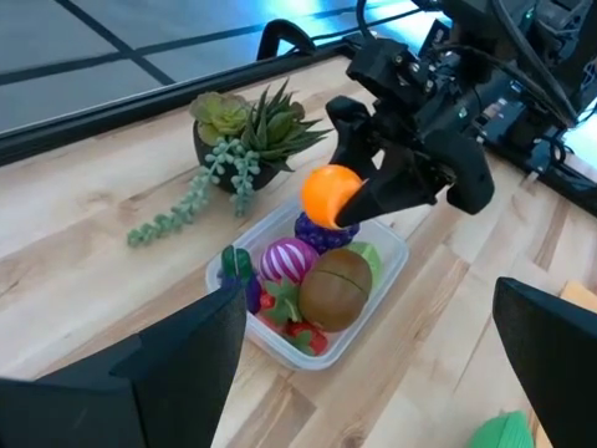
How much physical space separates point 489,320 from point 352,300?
214 millimetres

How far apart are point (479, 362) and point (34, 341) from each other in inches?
14.83

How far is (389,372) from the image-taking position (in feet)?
1.14

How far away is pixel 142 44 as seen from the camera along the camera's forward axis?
222.6 centimetres

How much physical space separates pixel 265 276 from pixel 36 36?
2249 mm

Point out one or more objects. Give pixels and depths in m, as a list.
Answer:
- leafy green plant (246, 137): 0.395 m
- tupperware (386, 264): 0.390 m

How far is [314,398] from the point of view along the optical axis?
31.8 cm

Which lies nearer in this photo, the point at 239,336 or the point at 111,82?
the point at 239,336

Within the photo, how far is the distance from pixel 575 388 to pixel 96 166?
448 mm

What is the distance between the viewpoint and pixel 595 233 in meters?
0.59

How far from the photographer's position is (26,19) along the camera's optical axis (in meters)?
2.08

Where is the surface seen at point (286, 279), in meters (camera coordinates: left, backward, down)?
(0.009, -0.320, 0.044)

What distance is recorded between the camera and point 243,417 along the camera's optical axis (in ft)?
0.97

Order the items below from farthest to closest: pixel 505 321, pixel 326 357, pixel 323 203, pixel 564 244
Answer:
pixel 564 244 → pixel 323 203 → pixel 326 357 → pixel 505 321

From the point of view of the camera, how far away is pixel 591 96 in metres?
0.55

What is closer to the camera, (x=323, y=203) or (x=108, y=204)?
(x=323, y=203)

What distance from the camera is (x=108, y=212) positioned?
391 mm

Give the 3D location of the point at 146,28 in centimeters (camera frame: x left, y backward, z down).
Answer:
(85.5, -234.7, -110.7)
